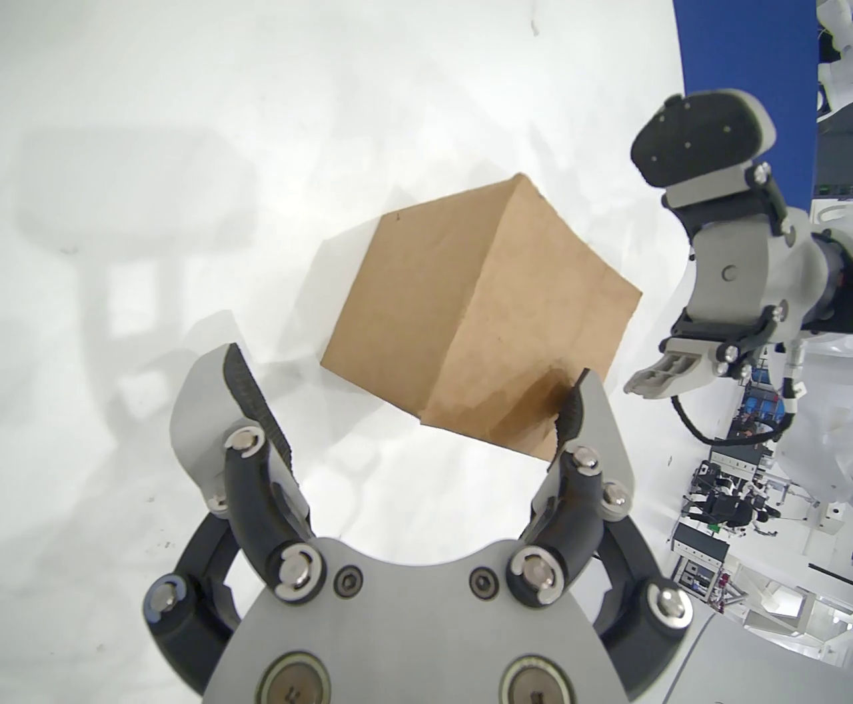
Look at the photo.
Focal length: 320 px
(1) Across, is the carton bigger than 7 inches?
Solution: No.
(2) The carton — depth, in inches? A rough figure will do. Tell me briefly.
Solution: 4 inches.
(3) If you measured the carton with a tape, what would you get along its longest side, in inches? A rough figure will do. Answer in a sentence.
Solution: I'd guess 5 inches.
